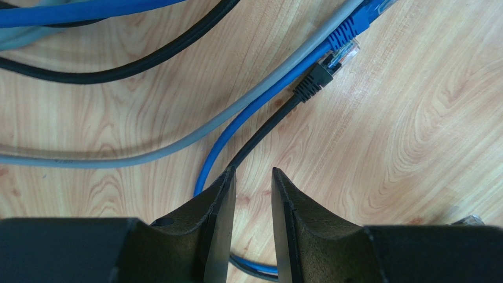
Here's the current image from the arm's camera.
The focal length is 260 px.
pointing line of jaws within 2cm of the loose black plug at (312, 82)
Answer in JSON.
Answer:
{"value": false}
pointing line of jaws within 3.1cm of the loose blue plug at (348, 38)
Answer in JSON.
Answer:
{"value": false}
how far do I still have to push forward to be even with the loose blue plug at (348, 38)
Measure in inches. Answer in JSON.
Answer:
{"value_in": 2}
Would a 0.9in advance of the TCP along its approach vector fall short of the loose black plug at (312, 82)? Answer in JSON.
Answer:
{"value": true}
